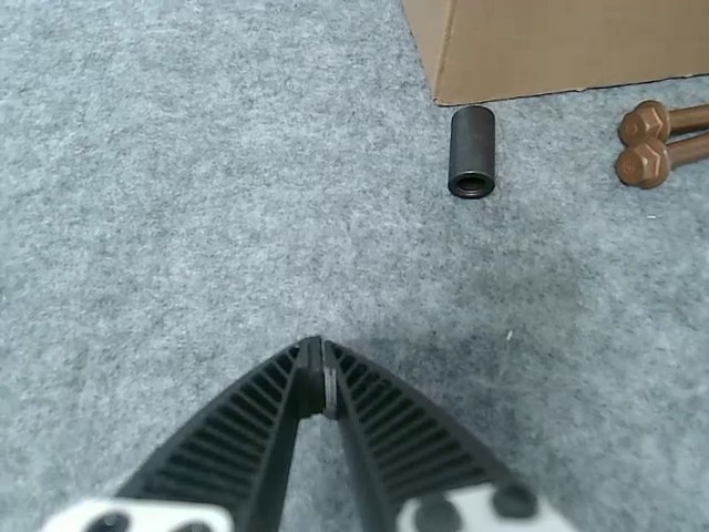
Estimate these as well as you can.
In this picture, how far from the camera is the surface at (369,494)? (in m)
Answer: 0.086 m
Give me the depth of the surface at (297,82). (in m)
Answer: 0.235 m
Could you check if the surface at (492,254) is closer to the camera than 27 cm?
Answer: yes
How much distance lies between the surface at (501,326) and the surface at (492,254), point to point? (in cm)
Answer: 2.9 cm
